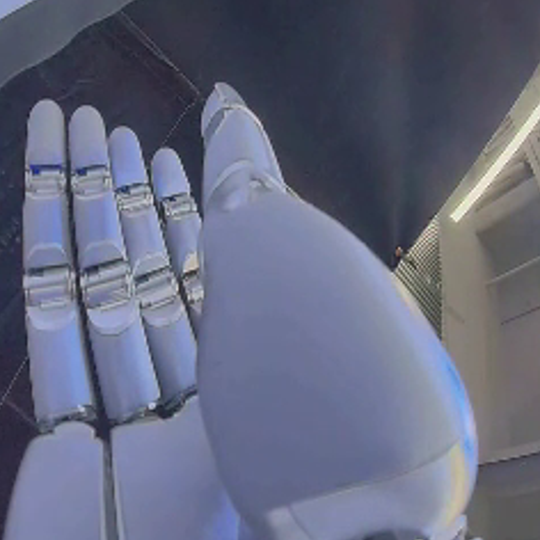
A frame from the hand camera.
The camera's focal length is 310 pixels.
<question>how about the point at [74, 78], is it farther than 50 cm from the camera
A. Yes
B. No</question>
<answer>A</answer>
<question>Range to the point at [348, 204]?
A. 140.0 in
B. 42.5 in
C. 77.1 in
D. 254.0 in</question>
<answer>B</answer>
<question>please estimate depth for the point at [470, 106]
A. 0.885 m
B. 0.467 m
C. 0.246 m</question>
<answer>A</answer>
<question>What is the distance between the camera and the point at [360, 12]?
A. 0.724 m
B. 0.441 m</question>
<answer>A</answer>
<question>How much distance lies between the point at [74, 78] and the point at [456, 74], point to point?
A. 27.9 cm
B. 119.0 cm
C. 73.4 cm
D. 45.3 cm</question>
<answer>B</answer>
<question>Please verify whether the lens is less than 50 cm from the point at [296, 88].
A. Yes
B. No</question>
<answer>B</answer>
